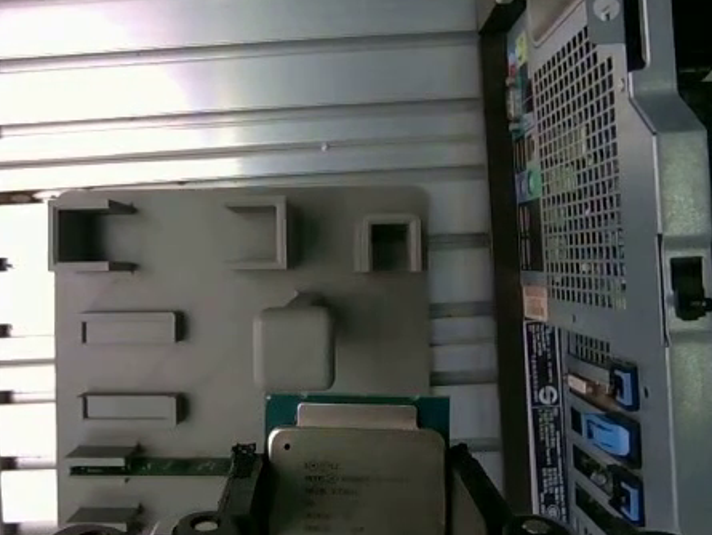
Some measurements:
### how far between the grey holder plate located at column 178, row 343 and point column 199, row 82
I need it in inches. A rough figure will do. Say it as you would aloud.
Six inches

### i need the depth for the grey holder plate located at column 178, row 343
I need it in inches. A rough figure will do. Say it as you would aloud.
Fourteen inches

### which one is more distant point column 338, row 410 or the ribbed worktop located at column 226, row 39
The ribbed worktop located at column 226, row 39

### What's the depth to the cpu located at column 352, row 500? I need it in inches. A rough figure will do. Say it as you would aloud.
Six inches

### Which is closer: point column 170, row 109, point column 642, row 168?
Point column 642, row 168

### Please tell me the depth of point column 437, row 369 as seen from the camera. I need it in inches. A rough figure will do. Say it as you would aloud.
Fifteen inches

